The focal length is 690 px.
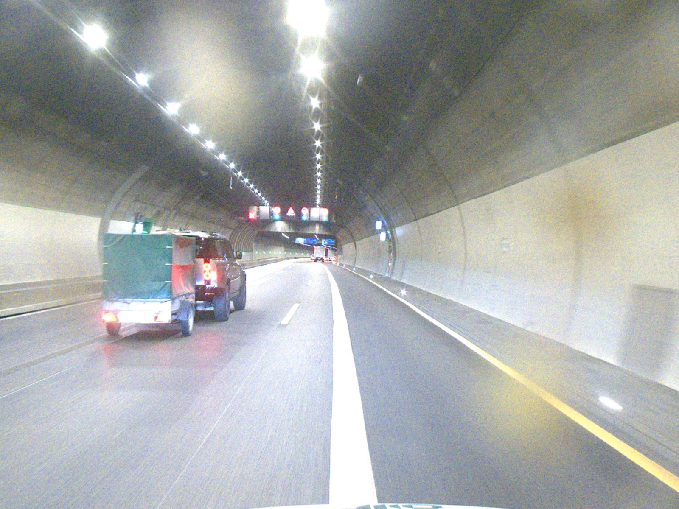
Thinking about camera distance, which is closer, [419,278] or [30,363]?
[30,363]

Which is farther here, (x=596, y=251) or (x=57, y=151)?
(x=57, y=151)

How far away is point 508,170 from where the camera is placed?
15.1 metres

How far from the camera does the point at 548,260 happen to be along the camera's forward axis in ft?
44.3

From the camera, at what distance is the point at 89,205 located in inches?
1371

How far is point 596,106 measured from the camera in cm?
974

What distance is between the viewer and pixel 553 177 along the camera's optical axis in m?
12.6

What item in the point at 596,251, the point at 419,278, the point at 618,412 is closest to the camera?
the point at 618,412

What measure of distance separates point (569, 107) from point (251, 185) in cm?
5603

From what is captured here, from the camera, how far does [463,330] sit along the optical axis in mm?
13894

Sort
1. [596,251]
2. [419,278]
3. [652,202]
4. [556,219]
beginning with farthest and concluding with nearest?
[419,278]
[556,219]
[596,251]
[652,202]

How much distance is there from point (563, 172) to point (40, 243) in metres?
24.7

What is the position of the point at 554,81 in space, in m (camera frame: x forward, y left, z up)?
(10.53, -3.33, 2.55)

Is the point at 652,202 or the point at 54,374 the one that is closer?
the point at 54,374

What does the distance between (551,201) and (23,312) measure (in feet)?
39.8

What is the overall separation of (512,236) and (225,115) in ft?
70.8

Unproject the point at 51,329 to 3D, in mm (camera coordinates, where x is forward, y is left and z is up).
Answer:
(13262, 5514, -1372)

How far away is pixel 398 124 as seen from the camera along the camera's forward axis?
74.0 ft

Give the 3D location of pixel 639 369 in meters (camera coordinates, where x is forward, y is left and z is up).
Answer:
(8.88, -3.92, -1.44)

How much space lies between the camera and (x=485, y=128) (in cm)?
1516

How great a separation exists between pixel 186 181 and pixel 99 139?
18364 mm

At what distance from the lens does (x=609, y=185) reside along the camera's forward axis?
1020 cm

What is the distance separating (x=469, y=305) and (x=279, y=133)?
2208 centimetres
